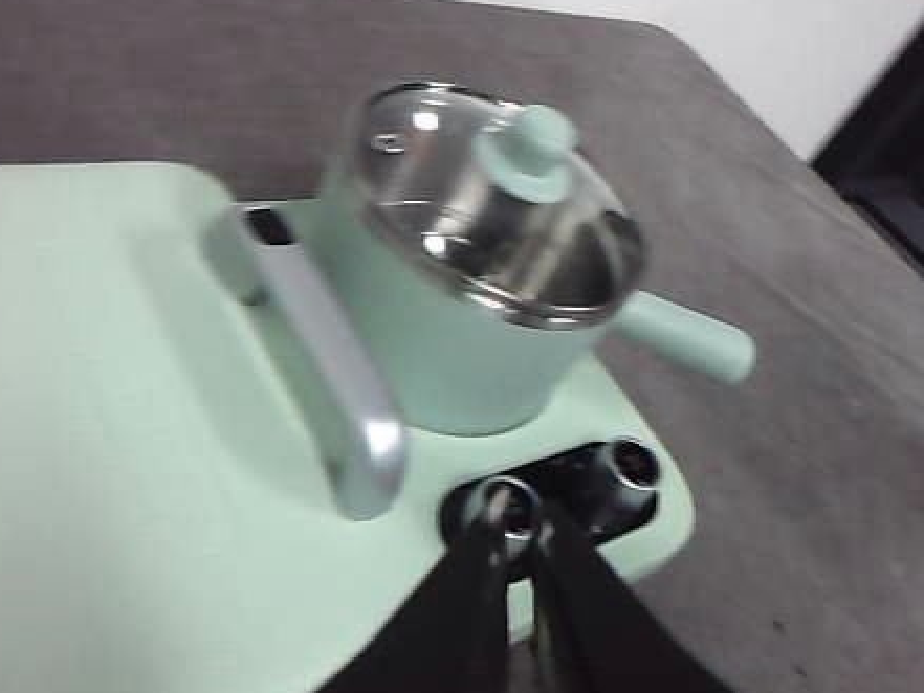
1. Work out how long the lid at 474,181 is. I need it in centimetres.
14.7 centimetres
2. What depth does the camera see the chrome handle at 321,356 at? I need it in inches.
13.9 inches
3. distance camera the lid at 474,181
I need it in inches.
16.7 inches
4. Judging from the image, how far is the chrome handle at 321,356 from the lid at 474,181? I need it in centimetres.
11.7 centimetres
